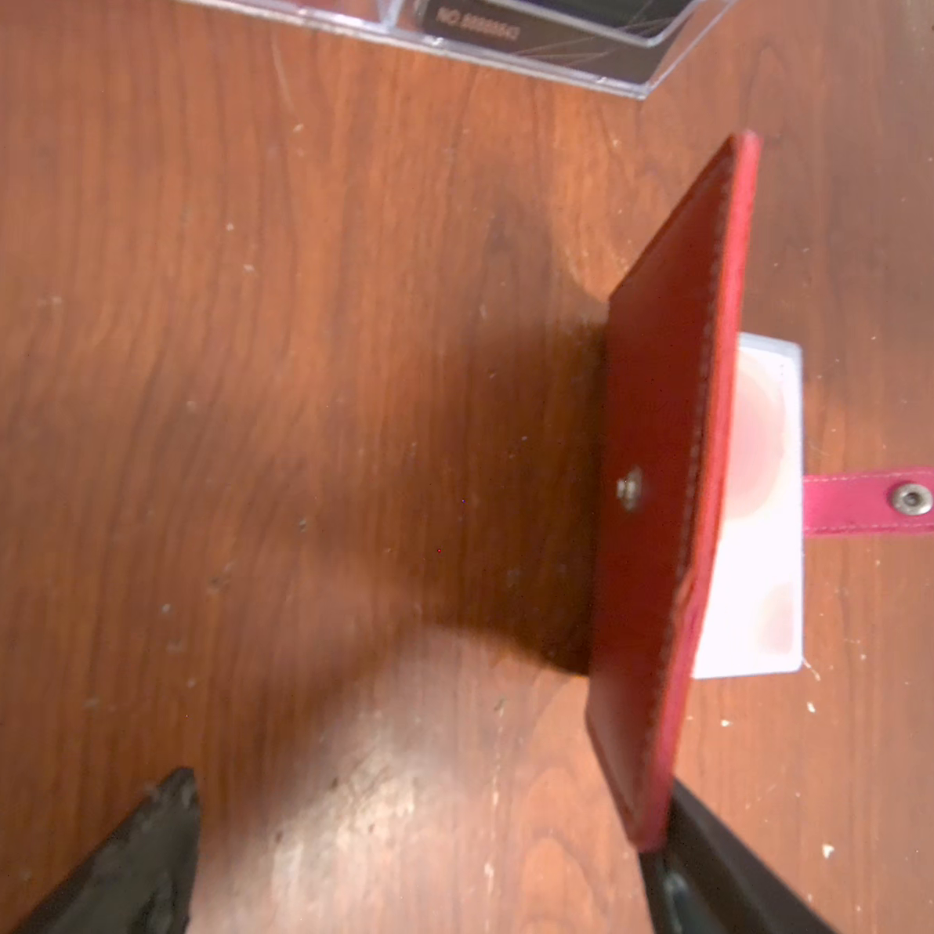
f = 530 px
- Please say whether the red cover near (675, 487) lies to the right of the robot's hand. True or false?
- True
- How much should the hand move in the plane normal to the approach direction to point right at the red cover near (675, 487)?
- 43 mm to the right / 49 mm up
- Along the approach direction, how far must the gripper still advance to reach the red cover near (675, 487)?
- 15 mm
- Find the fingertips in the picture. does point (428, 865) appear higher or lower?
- Lower
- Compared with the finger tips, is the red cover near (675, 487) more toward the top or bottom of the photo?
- Top
